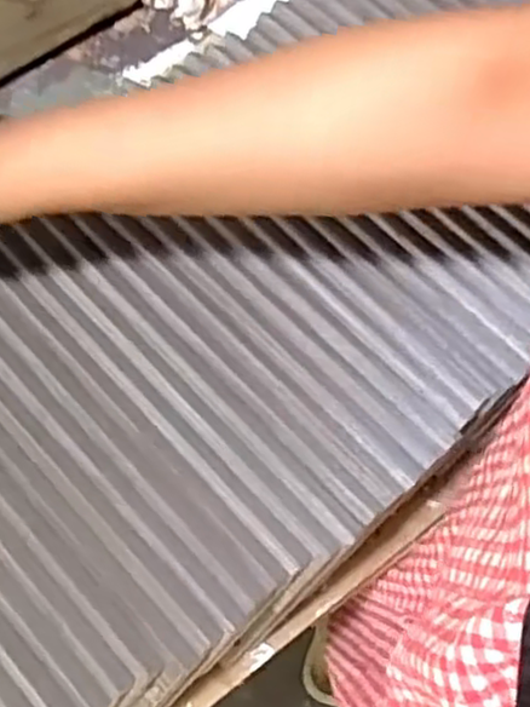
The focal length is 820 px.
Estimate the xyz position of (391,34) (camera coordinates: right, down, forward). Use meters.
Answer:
(0.049, -0.127, 0.354)

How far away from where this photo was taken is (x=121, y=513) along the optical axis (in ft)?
1.392

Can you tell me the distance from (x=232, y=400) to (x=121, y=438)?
6.5 centimetres

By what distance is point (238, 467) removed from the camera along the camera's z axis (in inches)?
17.30

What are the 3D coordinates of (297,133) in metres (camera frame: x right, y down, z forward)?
(0.012, -0.091, 0.362)

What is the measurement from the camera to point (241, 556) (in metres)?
0.415

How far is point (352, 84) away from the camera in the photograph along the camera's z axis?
352 mm

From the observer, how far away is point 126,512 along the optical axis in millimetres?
425

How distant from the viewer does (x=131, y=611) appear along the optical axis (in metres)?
0.401

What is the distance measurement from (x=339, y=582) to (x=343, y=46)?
0.998 ft

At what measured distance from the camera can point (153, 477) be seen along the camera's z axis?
0.436 metres

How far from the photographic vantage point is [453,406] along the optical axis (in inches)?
18.19

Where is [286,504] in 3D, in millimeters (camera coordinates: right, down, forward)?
(10, 80, 431)

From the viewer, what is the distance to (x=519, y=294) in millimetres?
502

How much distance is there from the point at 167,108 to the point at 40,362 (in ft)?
0.539

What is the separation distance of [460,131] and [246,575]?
0.227m

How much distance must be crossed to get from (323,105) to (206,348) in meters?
0.160

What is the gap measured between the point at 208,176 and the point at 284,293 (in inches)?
4.89
